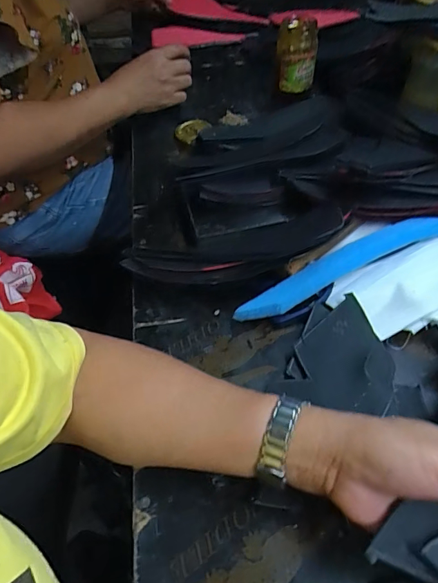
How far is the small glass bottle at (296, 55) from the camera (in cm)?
61.6
